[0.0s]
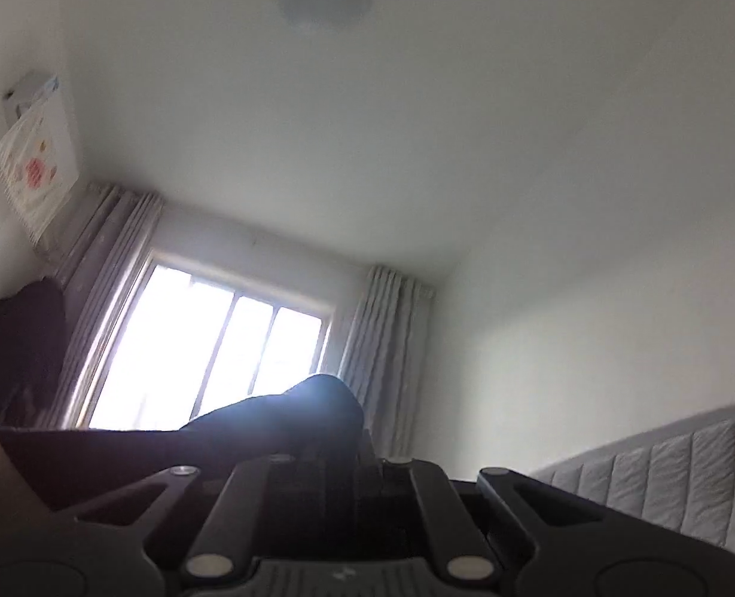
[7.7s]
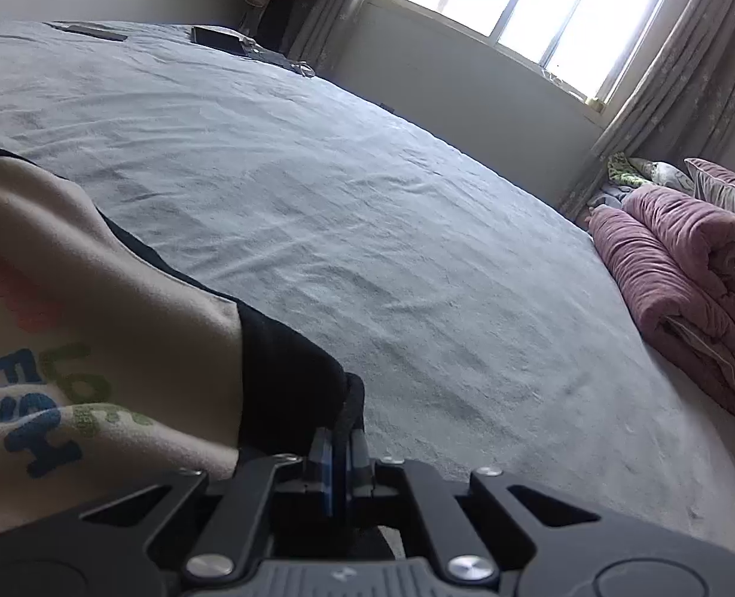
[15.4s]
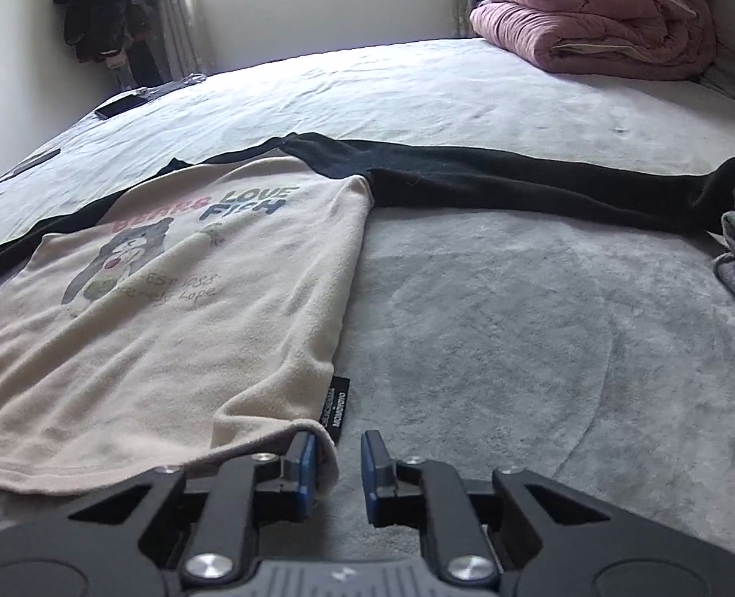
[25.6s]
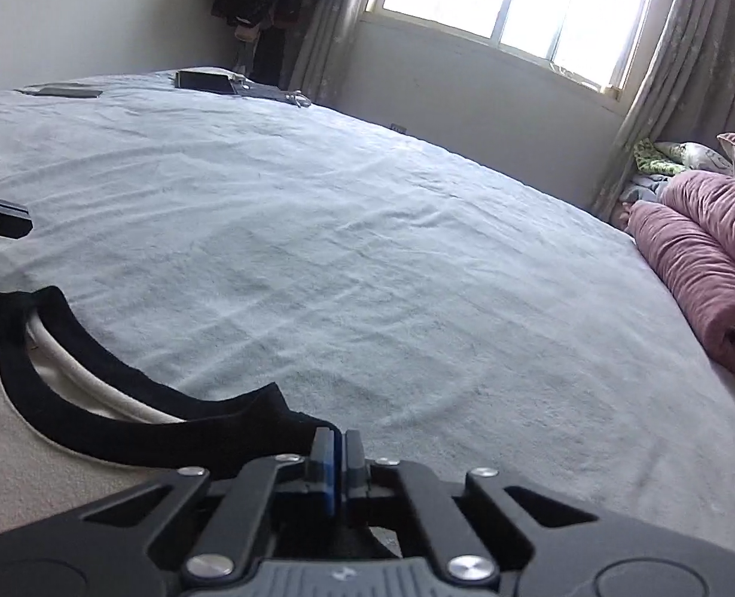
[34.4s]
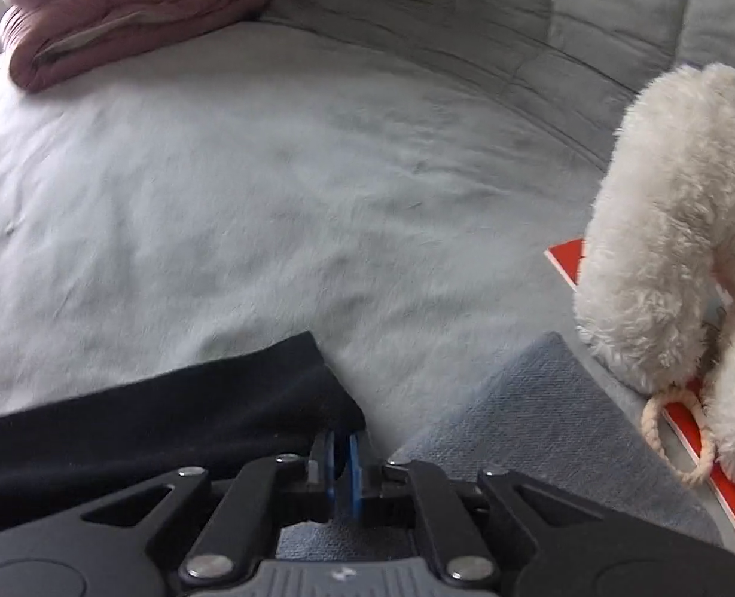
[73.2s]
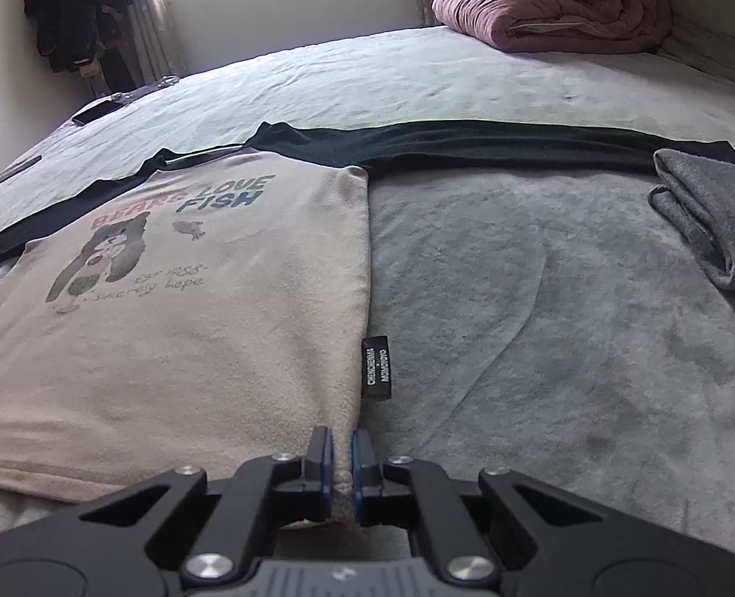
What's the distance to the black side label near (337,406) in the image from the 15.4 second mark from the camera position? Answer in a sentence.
It's about 0.7 feet away.
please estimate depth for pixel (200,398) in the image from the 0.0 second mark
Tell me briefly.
8.8 feet or so.
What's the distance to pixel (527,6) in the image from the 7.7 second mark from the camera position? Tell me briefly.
Somewhere near 6.5 feet.
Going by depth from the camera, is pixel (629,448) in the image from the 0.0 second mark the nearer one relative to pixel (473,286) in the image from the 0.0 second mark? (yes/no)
yes
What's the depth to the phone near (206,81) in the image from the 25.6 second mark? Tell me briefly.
About 3.9 feet.
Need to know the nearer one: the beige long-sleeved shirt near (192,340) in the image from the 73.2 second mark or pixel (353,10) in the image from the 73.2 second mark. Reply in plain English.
Should be the beige long-sleeved shirt near (192,340) in the image from the 73.2 second mark.
